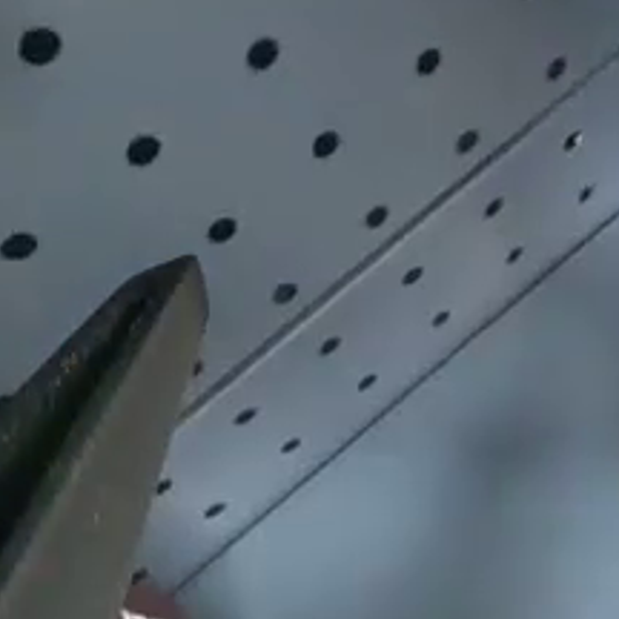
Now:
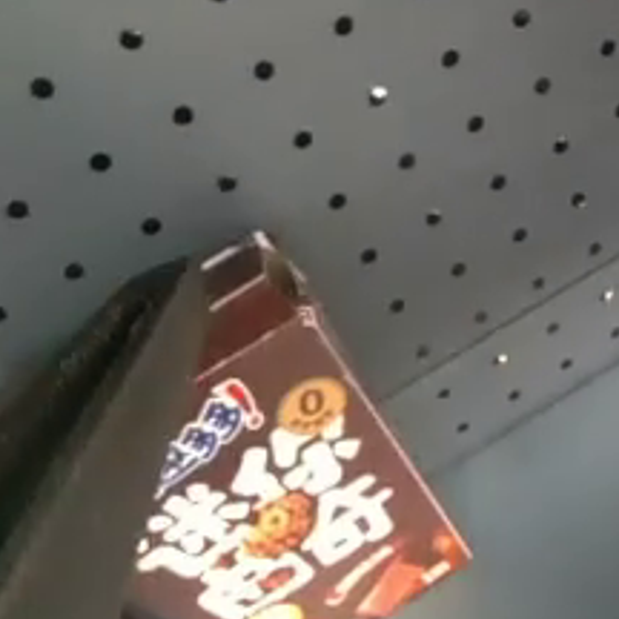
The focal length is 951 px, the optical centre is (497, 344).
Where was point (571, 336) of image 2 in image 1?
[371, 333]
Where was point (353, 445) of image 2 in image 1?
out of view
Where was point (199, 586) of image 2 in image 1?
out of view
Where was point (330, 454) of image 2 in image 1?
out of view
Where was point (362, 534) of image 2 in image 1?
out of view
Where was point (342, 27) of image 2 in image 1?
out of view
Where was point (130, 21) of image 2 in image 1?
out of view
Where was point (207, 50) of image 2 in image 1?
out of view
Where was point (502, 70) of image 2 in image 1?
out of view
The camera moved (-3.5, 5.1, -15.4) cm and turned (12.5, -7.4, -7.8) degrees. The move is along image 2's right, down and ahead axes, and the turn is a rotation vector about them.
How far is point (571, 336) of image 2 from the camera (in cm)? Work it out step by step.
Same point in image 1: (371, 333)
Lens distortion: small
Without the rotation = (371, 333) rotated by (-12.5, 7.4, 7.8) degrees = (482, 533)
Disparity in y = 533 - 336 = 197 px
Pixels from centre = 533 - 344 = 189 px
Depth = (focal length · move down - pixels from centre · move ahead) / disparity = (951 · 5.1 - 189 · (-15.4)) / 197 = (4850.1 - (-2910.6)) / 197 = 7760.7 / 197 = 39.4 cm
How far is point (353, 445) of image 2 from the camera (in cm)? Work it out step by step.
Same point in image 1: out of view, so can't triangulate
Depth ≈ 30.6 cm
